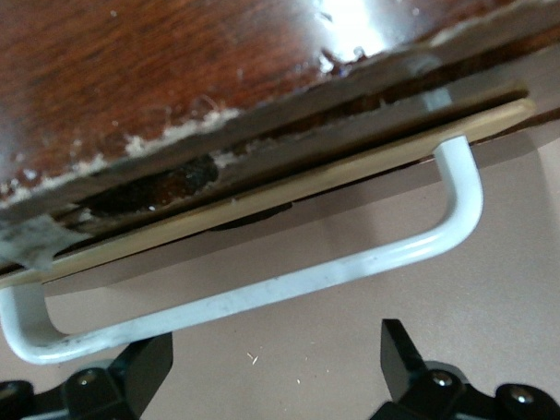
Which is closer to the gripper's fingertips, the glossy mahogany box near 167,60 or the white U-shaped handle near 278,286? The white U-shaped handle.
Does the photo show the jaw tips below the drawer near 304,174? Yes.
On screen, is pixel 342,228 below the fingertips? No.
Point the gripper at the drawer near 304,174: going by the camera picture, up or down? Up.
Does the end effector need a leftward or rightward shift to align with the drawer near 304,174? Right.
